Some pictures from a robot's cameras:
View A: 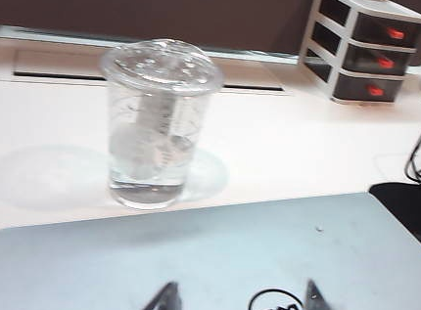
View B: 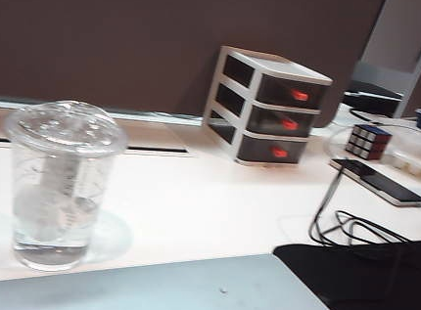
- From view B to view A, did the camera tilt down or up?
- down
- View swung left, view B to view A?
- yes
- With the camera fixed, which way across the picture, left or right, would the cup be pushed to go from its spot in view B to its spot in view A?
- right
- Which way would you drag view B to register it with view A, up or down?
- up
